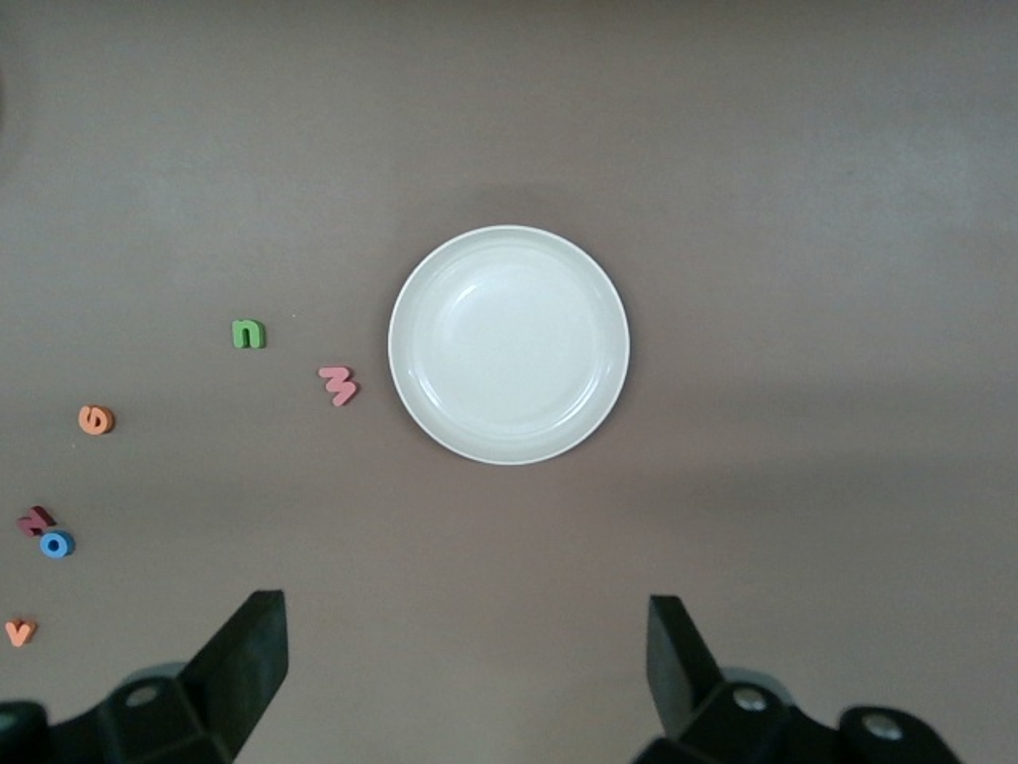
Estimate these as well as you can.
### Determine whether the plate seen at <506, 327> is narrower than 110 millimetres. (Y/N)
N

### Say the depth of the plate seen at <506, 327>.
52.4 centimetres

